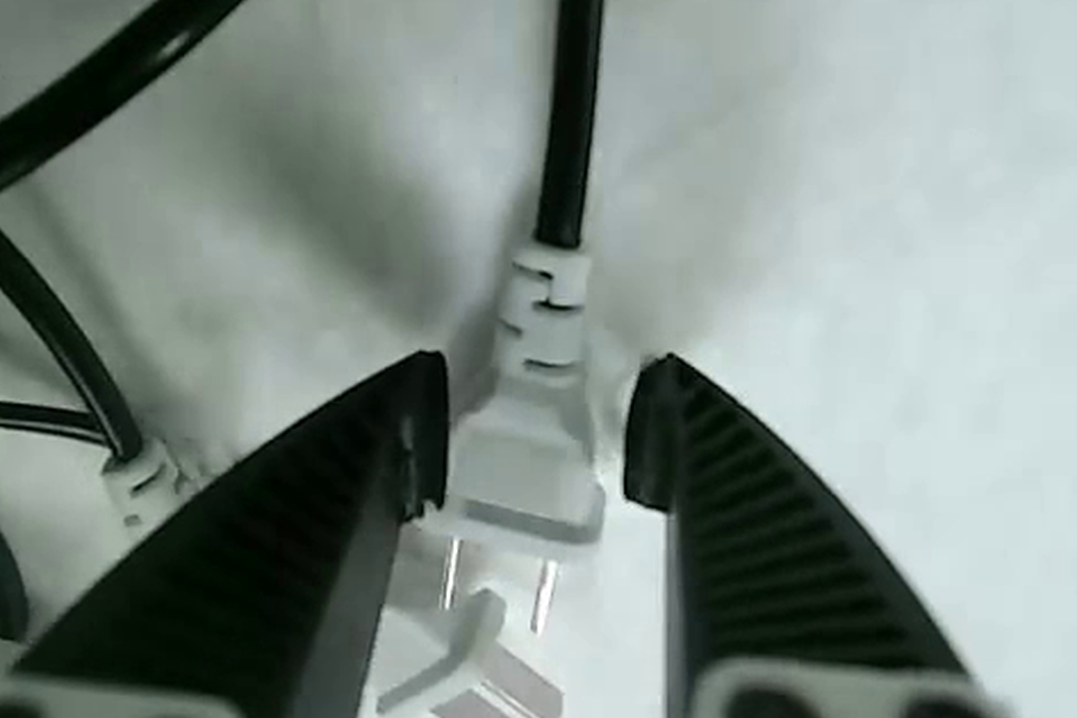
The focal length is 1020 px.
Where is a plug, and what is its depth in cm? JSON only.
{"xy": [527, 495], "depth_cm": 13.0}
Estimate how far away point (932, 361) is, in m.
0.124
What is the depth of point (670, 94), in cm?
11.0
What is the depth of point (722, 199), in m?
0.116
